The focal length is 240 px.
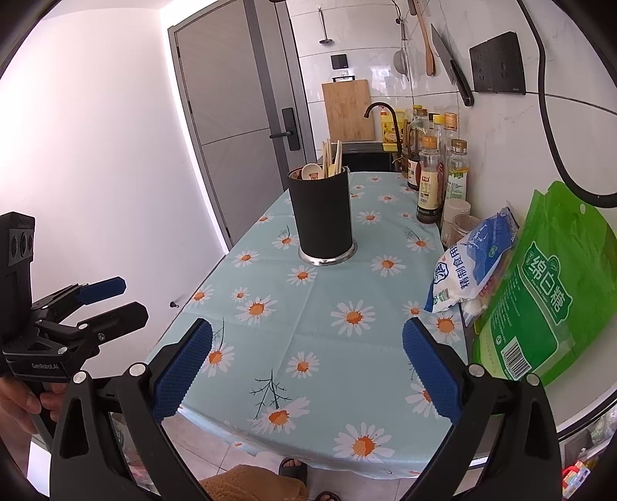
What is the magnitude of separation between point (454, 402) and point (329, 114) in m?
1.393

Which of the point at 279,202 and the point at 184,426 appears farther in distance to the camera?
the point at 184,426

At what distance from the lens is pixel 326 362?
27.9cm

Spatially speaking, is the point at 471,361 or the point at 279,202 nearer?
the point at 471,361

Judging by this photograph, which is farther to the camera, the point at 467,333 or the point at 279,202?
the point at 279,202

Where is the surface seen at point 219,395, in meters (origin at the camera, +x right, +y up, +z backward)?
(-0.111, -0.180, -0.253)

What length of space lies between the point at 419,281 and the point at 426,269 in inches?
1.46

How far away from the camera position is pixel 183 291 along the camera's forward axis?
1.666 m

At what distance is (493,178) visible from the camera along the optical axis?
290 mm

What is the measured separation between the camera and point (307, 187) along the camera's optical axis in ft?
1.199

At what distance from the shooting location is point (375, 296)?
0.355m

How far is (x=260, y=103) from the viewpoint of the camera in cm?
124.8

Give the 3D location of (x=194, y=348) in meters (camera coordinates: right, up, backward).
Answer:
(-0.049, -0.041, -0.090)

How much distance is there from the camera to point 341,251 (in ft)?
1.440

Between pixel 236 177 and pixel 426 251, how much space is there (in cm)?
153.3

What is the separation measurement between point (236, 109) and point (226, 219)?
2.983ft

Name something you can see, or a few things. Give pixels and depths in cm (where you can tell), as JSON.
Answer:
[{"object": "green bag", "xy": [540, 293]}, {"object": "blue-and-white bag", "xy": [471, 262], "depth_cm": 28.0}]

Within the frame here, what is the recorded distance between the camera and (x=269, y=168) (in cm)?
152.1
